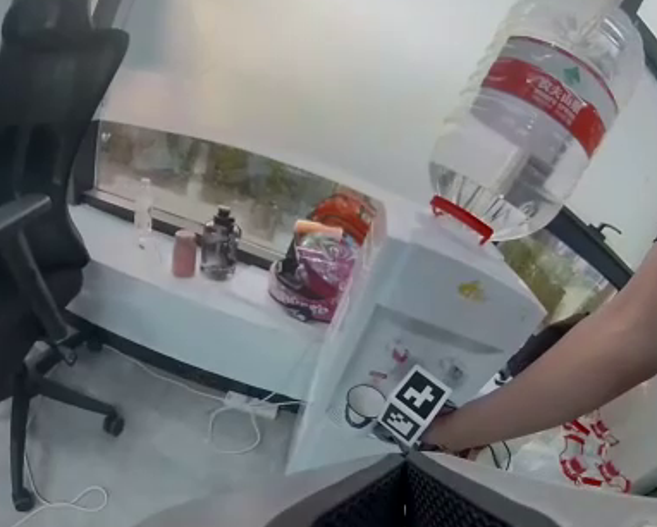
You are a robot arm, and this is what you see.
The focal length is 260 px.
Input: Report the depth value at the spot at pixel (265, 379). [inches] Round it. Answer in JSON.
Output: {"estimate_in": 34}
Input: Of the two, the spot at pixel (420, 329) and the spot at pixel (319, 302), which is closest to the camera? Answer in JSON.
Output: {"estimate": "spot at pixel (420, 329)"}
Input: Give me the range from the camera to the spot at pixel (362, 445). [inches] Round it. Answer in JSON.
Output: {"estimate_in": 20}
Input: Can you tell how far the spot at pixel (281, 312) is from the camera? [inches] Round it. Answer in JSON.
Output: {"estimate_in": 33}
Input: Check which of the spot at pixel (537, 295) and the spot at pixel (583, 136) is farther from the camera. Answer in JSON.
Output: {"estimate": "spot at pixel (537, 295)"}
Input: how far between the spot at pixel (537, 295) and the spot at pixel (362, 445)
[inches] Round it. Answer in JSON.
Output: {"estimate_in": 43}
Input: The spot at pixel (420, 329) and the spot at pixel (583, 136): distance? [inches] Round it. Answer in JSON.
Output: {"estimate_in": 15}
